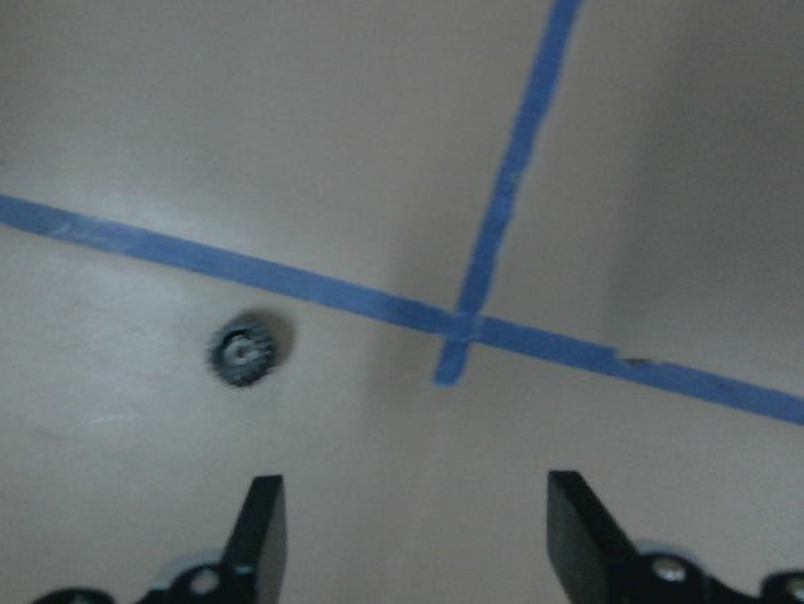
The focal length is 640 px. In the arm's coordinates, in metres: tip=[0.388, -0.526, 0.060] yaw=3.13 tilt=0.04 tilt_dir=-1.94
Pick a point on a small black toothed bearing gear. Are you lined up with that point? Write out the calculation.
Small black toothed bearing gear: at (243, 346)
Spot straight below the gripper: (398, 422)
Offset right in the image ≈ -0.053 m
Offset up in the image ≈ 0.029 m
Image right, in the arm's axes = (cos(yaw), sin(yaw)) = (cos(3.13), sin(3.13)) = (-1.000, 0.012)
Image up, in the arm's axes = (-sin(yaw), cos(yaw)) = (-0.012, -1.000)
Move = offset right * image right + offset up * image up = -0.053 * (-1.000, 0.012) + 0.029 * (-0.012, -1.000) = (0.053, -0.030) m
Target = tip + move = (0.388, -0.526) + (0.053, -0.030) = (0.441, -0.556) m
Distance to move = sqrt(0.053^2 + (-0.030)^2) = 0.061 m
Lined up (within 0.02 m)? 0.061 >= 0.02, so no
